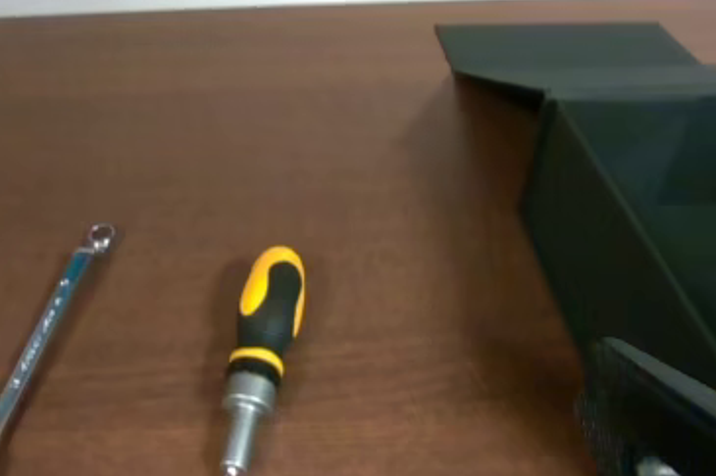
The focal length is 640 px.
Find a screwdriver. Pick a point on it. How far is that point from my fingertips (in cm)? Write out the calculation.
Where the fingertips would meet: pixel (276, 377), depth ≈ 9.5 cm
Screwdriver: pixel (271, 300), depth ≈ 29.2 cm
Ahead = object depth - fingertip depth = 29.2 - 9.5 = 19.7 cm
Right of the fingertips ≈ -0.4 cm
Down from the fingertips ≈ 3.4 cm
Straight-line distance = sqrt(ahead^2 + right^2 + down^2) = sqrt(19.7^2 + (-0.4)^2 + 3.4^2) = 20.0 cm
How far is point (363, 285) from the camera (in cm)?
33.6
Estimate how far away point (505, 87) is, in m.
0.482
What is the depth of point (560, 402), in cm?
28.0
